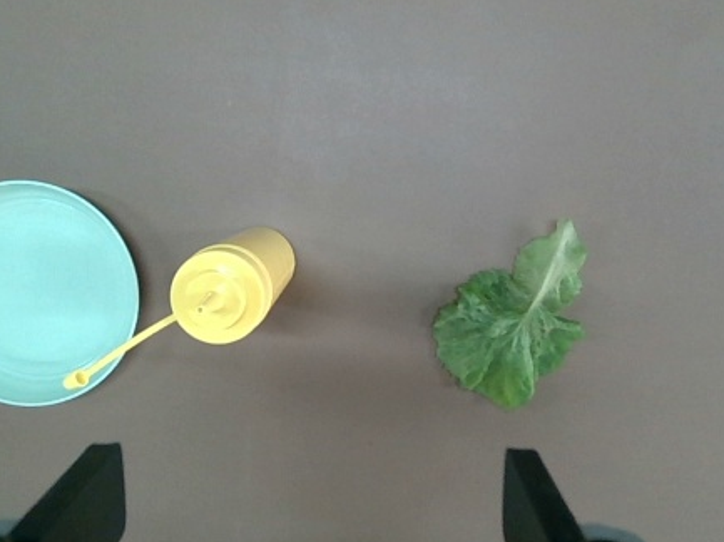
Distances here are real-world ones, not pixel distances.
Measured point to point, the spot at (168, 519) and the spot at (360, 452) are 0.19 metres apart.
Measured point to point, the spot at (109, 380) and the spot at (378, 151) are 0.32 metres apart.
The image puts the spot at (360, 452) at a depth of 0.61 metres.
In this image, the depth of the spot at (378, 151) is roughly 0.56 metres.
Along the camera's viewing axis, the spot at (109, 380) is 0.60 metres out.
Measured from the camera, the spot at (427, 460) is 0.61 metres away.
